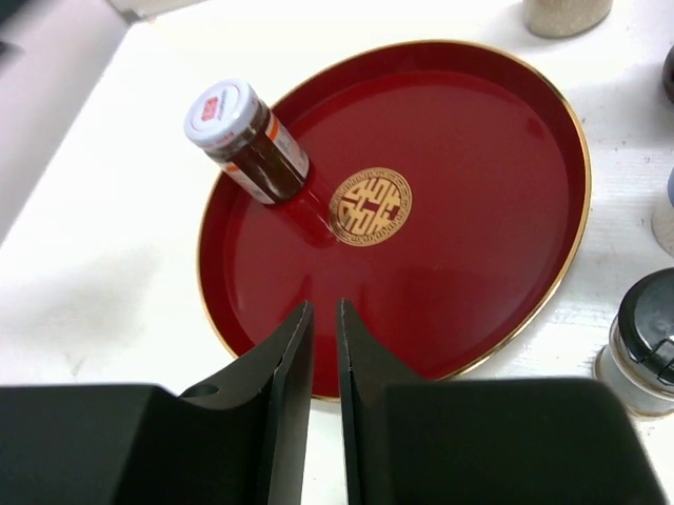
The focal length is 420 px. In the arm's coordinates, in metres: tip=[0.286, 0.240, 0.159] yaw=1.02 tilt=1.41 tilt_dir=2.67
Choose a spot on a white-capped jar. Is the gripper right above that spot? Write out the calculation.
White-capped jar: pixel (244, 137)
Going straight down, the gripper lands at: (424, 385)
Error right in the image: about -0.089 m
Error up in the image: about 0.168 m
Image right, in the arm's axes = (cos(yaw), sin(yaw)) = (cos(1.02), sin(1.02)) = (0.523, 0.852)
Image up, in the arm's axes = (-sin(yaw), cos(yaw)) = (-0.852, 0.523)
Move = error right * image right + error up * image up = -0.089 * (0.523, 0.852) + 0.168 * (-0.852, 0.523) = (-0.190, 0.012) m
Goal = tip + move = (0.286, 0.240) + (-0.190, 0.012) = (0.096, 0.252) m
Length of the move = sqrt((-0.190)^2 + 0.012^2) = 0.190 m
Lined up (within 0.02 m)? 0.190 >= 0.02, so no
